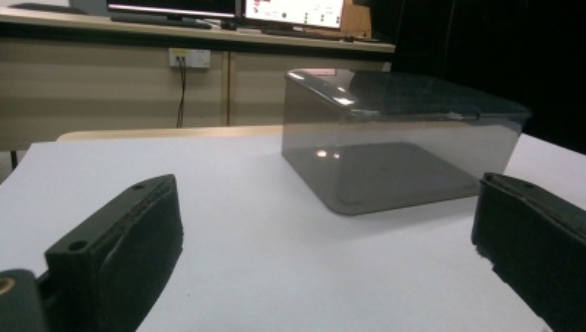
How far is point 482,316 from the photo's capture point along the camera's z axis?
0.21 meters

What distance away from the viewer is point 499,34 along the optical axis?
1333mm

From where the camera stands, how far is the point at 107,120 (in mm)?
1355

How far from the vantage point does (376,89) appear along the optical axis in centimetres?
31.9

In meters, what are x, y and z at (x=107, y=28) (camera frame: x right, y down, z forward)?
(-0.692, -0.513, 1.183)

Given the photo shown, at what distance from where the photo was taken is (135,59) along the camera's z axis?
1.30 m

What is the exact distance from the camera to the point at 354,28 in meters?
2.03

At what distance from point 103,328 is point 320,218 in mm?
238

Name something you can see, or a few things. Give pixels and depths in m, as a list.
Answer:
- wooden counter (133, 79): 1.327 m

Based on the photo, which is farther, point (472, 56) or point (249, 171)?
point (472, 56)

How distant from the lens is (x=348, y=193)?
0.934 feet

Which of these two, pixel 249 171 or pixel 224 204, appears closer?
pixel 224 204

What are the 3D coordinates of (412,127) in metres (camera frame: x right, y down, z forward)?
(0.104, -0.033, 0.275)

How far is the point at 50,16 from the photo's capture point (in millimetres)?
1178

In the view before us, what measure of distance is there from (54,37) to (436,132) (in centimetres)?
140.2

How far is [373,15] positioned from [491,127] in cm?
202.9

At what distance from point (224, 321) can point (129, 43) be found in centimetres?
135.2

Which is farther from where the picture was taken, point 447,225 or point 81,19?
point 81,19
